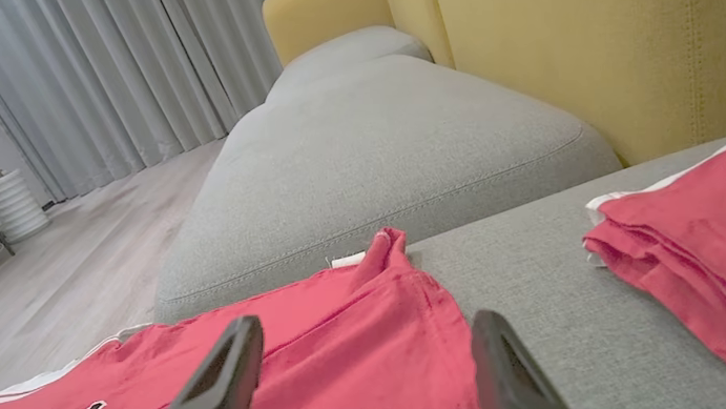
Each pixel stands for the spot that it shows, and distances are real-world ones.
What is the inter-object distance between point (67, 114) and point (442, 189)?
12.345ft

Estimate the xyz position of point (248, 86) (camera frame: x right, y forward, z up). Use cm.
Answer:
(-77.0, 362.8, 77.5)

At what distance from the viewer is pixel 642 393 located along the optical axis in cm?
17.9

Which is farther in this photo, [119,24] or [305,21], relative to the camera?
[119,24]

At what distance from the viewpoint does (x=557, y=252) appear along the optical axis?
0.290m

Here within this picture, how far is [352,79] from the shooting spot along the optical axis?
122.6cm

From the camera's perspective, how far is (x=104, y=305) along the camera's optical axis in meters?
1.583

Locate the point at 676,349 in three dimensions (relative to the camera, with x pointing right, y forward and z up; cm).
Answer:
(12.2, 19.4, -5.6)

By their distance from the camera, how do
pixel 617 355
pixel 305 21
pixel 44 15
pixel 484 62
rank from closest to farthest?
pixel 617 355 → pixel 484 62 → pixel 305 21 → pixel 44 15

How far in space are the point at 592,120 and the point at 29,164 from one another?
4041 millimetres

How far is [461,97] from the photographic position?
2.512ft

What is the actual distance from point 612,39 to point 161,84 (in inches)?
137.31

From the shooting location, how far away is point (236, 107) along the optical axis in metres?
3.662

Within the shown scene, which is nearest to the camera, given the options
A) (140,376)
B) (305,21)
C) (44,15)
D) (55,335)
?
(140,376)

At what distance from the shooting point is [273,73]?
11.839 feet

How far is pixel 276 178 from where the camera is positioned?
69.9 cm

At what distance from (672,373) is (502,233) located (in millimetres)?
166

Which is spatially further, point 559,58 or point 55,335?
point 55,335

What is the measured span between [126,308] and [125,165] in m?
2.529

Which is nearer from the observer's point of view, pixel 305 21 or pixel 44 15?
pixel 305 21

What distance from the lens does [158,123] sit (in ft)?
12.063

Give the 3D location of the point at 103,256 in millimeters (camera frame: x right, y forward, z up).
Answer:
(-1054, 2078, -208)

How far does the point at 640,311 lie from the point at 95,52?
3.910 meters
